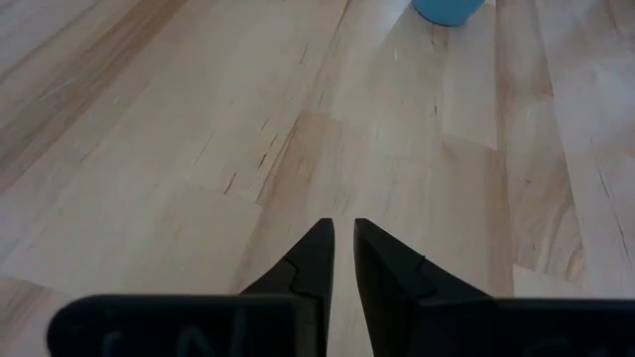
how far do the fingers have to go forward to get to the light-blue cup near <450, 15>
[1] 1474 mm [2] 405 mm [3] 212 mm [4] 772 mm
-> 3
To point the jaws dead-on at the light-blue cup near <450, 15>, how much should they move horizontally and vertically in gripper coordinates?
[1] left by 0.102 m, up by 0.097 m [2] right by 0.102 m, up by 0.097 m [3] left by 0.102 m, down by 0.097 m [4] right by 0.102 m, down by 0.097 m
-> 2
